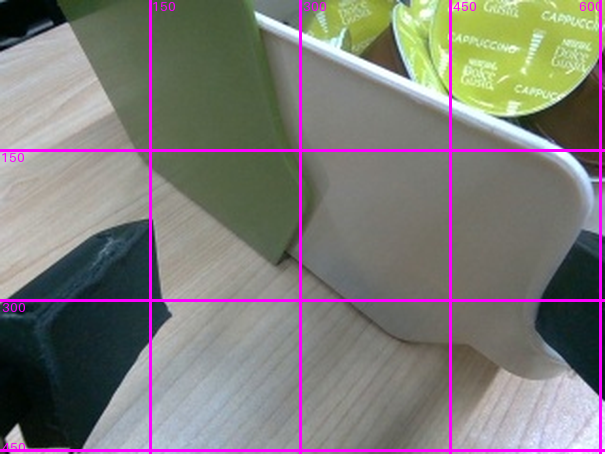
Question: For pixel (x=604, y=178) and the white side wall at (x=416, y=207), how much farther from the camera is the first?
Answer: Approximately 50 millimeters.

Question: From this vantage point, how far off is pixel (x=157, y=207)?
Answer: 223 millimeters or so.

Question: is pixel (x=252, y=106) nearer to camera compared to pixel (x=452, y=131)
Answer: Nope

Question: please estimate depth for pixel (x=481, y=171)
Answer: That's 69 millimeters.

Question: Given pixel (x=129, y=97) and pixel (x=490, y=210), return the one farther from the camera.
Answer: I'd go with pixel (x=129, y=97).

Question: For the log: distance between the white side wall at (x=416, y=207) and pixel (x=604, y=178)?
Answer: Roughly 94 millimeters in a straight line.

